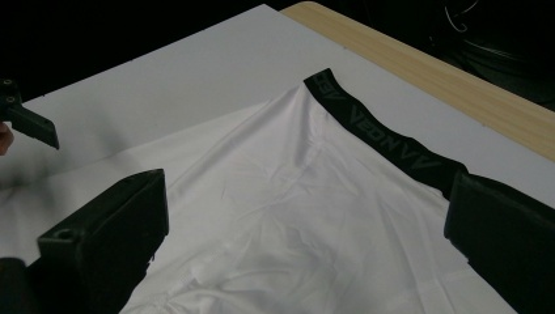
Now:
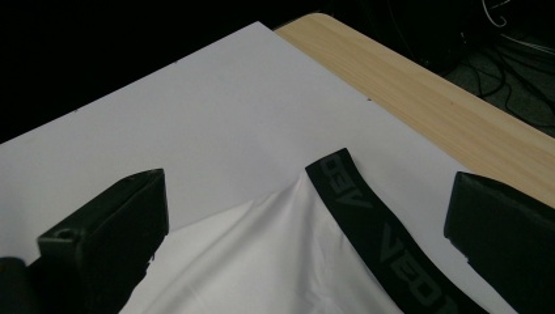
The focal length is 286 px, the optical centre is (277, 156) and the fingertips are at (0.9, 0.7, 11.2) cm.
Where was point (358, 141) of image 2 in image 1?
[337, 68]
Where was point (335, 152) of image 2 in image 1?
[322, 70]
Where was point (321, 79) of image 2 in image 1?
[312, 37]
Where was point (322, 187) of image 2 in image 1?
[314, 91]
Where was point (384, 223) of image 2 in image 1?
[352, 105]
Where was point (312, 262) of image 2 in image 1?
[309, 126]
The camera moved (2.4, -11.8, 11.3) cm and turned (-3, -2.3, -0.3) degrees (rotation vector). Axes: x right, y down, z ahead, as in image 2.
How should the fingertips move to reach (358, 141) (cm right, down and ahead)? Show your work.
Same point in image 1: (337, 68)
Lens distortion: small
Without the rotation = (337, 68) rotated by (3, 2.3, 0.3) degrees = (351, 51)
Shift in y = 51 - 141 = -90 px
Pixels from centre = 51 - 156 = -105 px
Depth = (focal length · move down - pixels from centre · move ahead) / shift = (286 · (-11.8) - (-105) · 11.3) / (-90) = (-3374.8 - (-1186.5)) / (-90) = -2188.3 / (-90) = 24.3 cm
Right of the camera = (x - centre x) · depth / focal length = (358 - 277) · 24.3 / 286 = 6.9 cm
Down from the camera = (y - centre y) · depth / focal length = (141 - 156) · 24.3 / 286 = -1.3 cm
From the fingertips = (right, down, depth) - fingertips = (6.9, -1.3, 24.3) - (0.9, 0.7, 11.2) = (6.0, -2.0, 13.1) cm
If I closed now, would that point be between the fingertips? no
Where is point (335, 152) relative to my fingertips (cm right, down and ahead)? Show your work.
Same point in image 1: (322, 70)
Lens distortion: small
Without the rotation = (322, 70) rotated by (3, 2.3, 0.3) degrees = (335, 53)
Shift in y = 53 - 152 = -99 px
Pixels from centre = 53 - 156 = -103 px
Depth = (focal length · move down - pixels from centre · move ahead) / shift = (286 · (-11.8) - (-103) · 11.3) / (-99) = (-3374.8 - (-1163.9)) / (-99) = -2210.9 / (-99) = 22.3 cm
Right of the camera = (x - centre x) · depth / focal length = (335 - 277) · 22.3 / 286 = 4.5 cm
Down from the camera = (y - centre y) · depth / focal length = (152 - 156) · 22.3 / 286 = -0.3 cm
From the fingertips = (right, down, depth) - fingertips = (4.5, -0.3, 22.3) - (0.9, 0.7, 11.2) = (3.6, -1.0, 11.1) cm
If I closed now, would that point be between the fingertips? no
